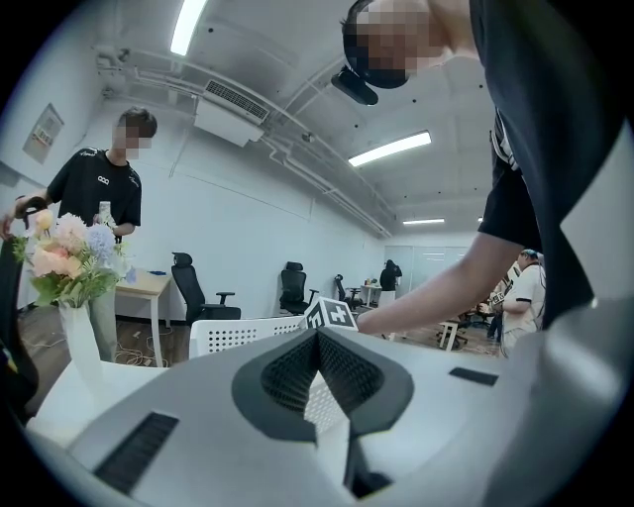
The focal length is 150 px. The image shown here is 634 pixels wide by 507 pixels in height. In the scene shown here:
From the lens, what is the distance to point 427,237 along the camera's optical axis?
4.66 metres

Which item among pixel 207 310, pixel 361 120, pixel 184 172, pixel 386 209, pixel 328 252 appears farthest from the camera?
pixel 386 209

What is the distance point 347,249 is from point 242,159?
334.1cm

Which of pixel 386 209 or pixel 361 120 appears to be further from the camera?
pixel 386 209

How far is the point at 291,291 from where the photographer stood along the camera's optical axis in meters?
2.72

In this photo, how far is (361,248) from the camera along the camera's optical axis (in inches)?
188.16

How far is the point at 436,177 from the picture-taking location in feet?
9.82

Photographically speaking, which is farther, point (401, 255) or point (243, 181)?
point (401, 255)

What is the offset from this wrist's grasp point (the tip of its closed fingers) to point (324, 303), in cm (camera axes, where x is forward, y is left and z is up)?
(13.5, -0.6, -3.1)

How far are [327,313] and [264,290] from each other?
264.4 centimetres

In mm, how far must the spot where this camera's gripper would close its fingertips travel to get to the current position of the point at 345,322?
142

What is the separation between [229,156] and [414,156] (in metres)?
3.67

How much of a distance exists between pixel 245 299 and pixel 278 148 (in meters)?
2.57

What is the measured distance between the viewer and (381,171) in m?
3.37

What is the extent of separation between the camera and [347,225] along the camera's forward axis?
13.886 ft

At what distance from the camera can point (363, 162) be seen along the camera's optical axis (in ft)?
6.98

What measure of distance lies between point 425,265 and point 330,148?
4.86 metres

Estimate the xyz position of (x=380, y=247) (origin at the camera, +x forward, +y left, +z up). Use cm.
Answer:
(594.9, -271.4, 28.2)

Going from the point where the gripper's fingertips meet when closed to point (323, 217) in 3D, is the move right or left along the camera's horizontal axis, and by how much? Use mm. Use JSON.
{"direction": "right", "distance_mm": 176}

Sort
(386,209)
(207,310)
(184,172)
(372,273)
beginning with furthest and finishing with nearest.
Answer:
1. (372,273)
2. (386,209)
3. (184,172)
4. (207,310)

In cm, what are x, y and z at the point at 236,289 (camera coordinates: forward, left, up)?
(226.8, 131.3, -59.4)

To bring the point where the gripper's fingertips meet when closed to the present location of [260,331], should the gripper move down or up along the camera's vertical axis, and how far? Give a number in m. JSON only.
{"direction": "down", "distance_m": 0.165}

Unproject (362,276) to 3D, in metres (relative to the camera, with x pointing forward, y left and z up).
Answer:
(4.899, -1.561, -0.779)

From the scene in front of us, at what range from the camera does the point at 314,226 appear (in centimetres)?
338.0

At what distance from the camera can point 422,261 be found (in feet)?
15.24

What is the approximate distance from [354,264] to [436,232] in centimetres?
330.7

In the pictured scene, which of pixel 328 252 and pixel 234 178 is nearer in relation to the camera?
pixel 234 178
